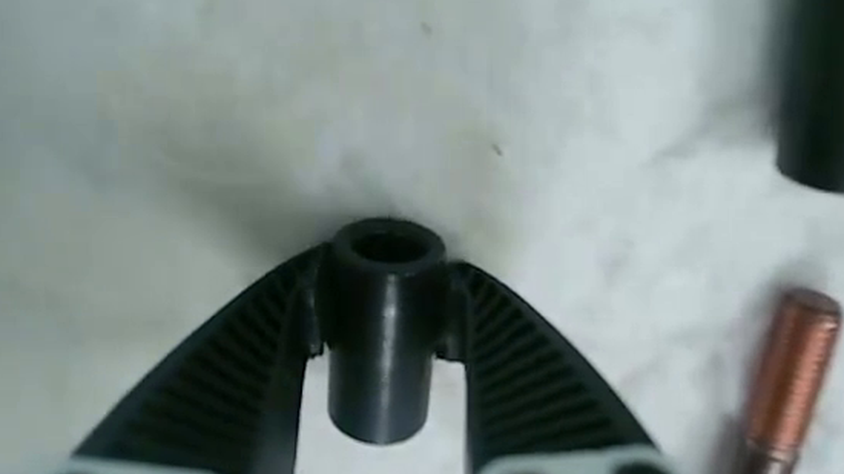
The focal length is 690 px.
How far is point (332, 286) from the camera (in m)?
0.116
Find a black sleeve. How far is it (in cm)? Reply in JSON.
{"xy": [384, 336], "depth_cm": 11.1}
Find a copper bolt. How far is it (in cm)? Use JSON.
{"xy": [781, 407], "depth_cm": 12.0}
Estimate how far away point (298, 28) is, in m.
0.101
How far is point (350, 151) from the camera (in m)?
0.109
